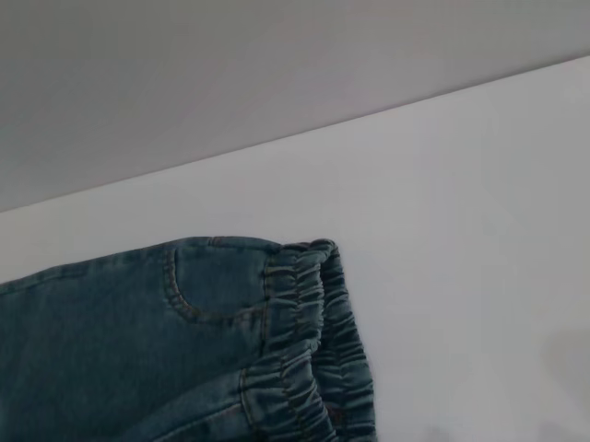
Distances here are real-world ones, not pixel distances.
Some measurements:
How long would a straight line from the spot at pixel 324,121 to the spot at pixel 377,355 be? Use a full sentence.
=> Measured in 3D, the distance from the spot at pixel 324,121 to the spot at pixel 377,355 is 22.3 cm.
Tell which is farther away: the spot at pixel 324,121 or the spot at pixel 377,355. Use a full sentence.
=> Seen from the camera, of the spot at pixel 324,121 and the spot at pixel 377,355 the further one is the spot at pixel 324,121.
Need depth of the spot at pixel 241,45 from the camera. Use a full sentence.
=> The distance between the lens and the spot at pixel 241,45 is 40.9 cm.
